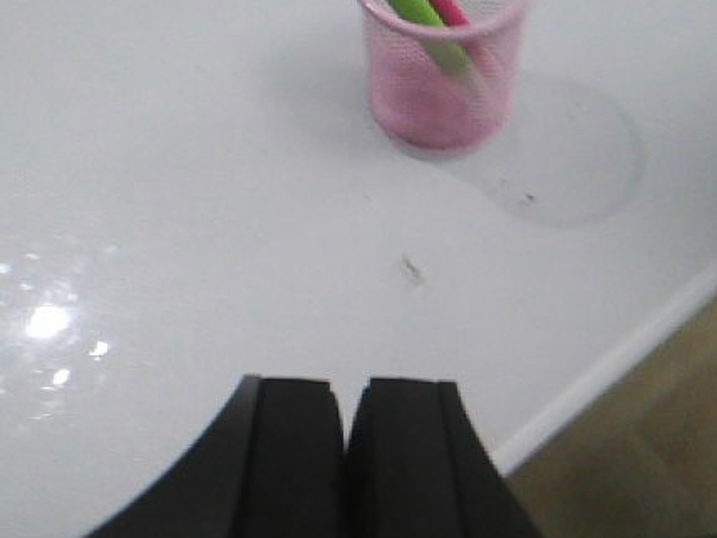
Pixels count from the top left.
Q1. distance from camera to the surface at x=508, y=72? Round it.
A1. Seen from the camera, the surface at x=508, y=72 lies at a depth of 41 centimetres.

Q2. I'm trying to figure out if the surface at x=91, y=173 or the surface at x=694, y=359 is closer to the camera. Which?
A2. Of the two, the surface at x=91, y=173 and the surface at x=694, y=359, the one nearest the camera is the surface at x=91, y=173.

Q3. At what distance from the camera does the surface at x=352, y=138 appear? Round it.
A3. The picture puts the surface at x=352, y=138 at a depth of 45 centimetres.

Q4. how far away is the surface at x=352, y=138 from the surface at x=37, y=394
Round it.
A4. The segment joining the surface at x=37, y=394 and the surface at x=352, y=138 has a length of 21 centimetres.

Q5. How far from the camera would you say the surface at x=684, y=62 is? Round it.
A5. Looking through the camera, the surface at x=684, y=62 is about 46 centimetres away.

